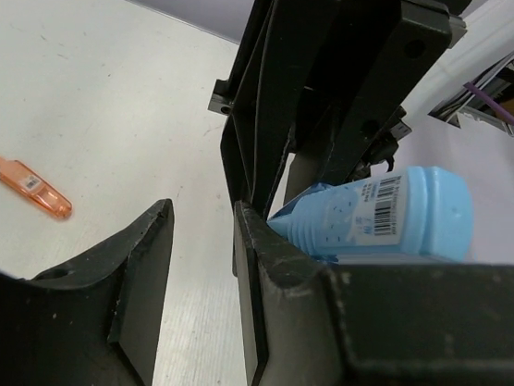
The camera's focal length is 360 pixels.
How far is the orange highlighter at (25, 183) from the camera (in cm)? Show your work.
Actual size: about 2.4 cm
Edge pixels: (19, 192), (33, 172)
Size in the image = sqrt((33 - 19)^2 + (192 - 172)^2) = 24 px
Distance from the camera = focal length * actual size / size in the image = 360 * 2.4 / 24 = 36.0 cm
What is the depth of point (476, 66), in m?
0.37
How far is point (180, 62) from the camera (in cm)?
58.1
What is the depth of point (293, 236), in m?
0.11
